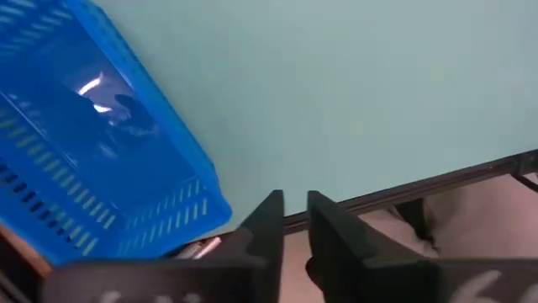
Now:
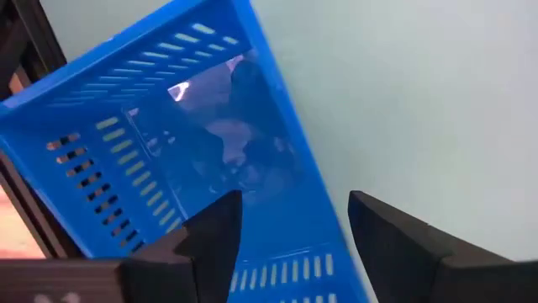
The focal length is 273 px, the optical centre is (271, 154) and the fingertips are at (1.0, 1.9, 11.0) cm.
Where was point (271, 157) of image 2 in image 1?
[138, 105]
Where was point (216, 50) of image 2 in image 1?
[51, 23]
